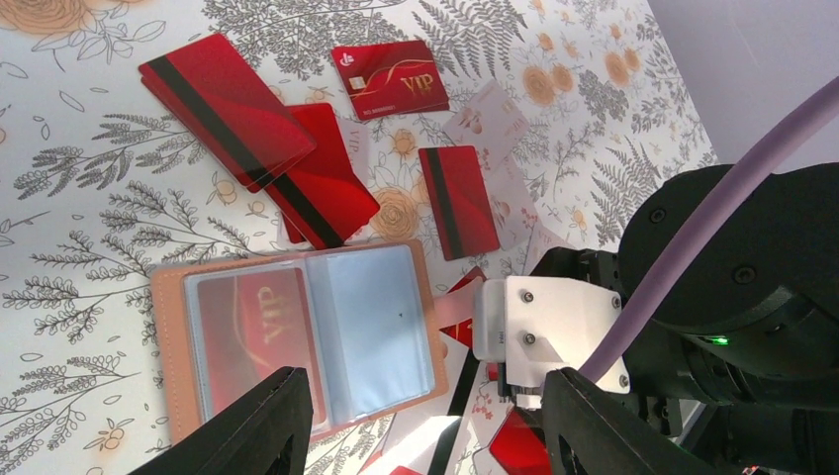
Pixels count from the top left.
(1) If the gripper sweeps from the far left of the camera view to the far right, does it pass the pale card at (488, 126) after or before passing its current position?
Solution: after
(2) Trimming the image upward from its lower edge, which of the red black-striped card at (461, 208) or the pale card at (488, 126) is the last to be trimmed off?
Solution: the pale card
